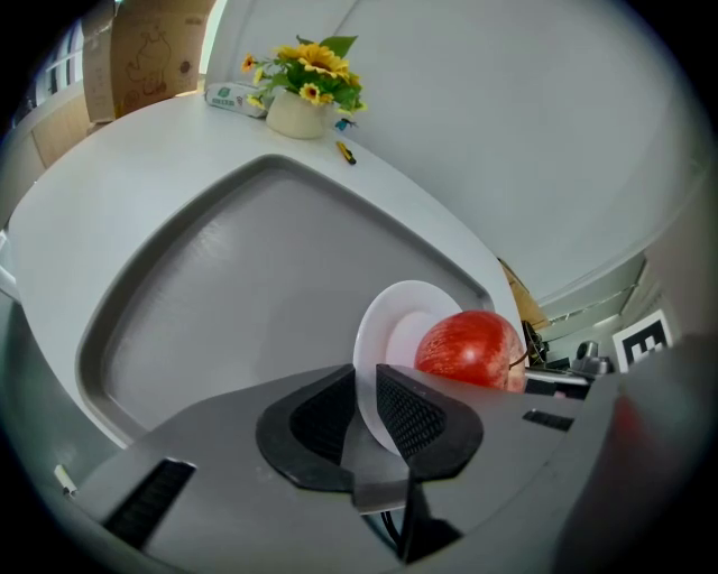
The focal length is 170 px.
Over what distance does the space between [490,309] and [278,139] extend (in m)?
0.46

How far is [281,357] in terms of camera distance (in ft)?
0.31

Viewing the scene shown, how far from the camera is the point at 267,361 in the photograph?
0.09 m

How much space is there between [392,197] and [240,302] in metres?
0.30

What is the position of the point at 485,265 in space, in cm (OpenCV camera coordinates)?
(34.9, -5.6, 41.7)

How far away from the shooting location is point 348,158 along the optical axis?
0.923 feet

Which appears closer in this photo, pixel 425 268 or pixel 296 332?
pixel 296 332

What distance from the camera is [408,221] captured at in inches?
11.22

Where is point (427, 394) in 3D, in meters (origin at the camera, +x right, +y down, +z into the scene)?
(0.029, 0.048, 0.064)

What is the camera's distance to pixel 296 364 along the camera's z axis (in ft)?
0.32

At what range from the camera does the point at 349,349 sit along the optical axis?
0.12 meters

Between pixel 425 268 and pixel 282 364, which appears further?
pixel 425 268

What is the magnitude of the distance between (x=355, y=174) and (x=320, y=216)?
0.17 meters

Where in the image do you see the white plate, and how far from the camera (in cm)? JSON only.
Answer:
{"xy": [393, 325], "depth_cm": 13.7}

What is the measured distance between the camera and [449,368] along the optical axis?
0.342 feet

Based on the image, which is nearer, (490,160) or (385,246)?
(385,246)

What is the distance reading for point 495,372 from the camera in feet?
0.30

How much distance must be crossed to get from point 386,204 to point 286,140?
21.3 cm
